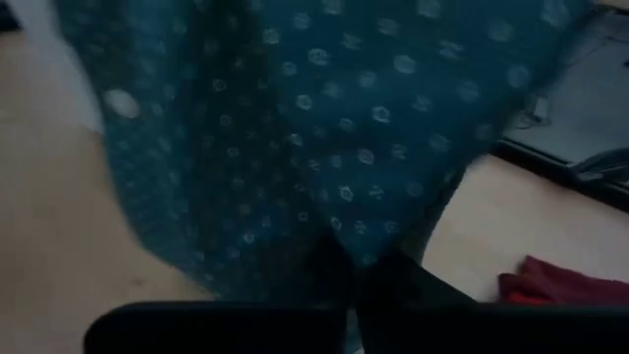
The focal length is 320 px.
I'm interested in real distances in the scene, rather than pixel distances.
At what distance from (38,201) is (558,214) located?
0.462m

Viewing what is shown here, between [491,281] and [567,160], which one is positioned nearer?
[491,281]

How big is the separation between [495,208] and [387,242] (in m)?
0.271

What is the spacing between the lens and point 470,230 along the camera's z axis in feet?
0.919

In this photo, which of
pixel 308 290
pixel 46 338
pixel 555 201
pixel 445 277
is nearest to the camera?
pixel 308 290

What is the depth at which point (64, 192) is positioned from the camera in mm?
265

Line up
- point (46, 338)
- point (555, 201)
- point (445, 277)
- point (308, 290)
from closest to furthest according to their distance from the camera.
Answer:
point (308, 290) < point (46, 338) < point (445, 277) < point (555, 201)

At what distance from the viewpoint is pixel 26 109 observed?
339 millimetres

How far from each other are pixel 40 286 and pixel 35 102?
0.248 meters

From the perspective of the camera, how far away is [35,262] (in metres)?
0.218

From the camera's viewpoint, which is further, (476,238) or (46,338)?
(476,238)

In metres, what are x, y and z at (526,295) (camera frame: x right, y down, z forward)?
(0.146, 0.082, 0.221)

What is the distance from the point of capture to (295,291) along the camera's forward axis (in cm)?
6.0

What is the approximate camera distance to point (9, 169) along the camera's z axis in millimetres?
276

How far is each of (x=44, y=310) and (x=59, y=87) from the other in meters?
0.297

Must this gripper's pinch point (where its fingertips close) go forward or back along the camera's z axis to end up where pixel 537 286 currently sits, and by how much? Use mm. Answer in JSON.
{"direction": "forward", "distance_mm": 118}

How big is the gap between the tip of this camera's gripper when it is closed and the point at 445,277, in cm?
17.0

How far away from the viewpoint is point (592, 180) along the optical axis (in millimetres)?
317

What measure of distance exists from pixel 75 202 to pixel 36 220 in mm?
27

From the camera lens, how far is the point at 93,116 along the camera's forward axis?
0.295 metres

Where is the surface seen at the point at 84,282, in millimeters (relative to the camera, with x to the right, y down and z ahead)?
(-157, 70, 212)

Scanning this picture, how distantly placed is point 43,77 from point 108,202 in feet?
0.829

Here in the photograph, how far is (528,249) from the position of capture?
0.892 feet

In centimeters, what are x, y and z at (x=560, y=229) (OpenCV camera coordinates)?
(22.5, 4.7, 29.2)

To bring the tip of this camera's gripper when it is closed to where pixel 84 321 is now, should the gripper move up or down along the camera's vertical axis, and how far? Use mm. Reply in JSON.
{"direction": "down", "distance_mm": 70}

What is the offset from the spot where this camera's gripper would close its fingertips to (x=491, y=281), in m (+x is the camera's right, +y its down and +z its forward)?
(0.124, 0.061, 0.135)

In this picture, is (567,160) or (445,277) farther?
(567,160)
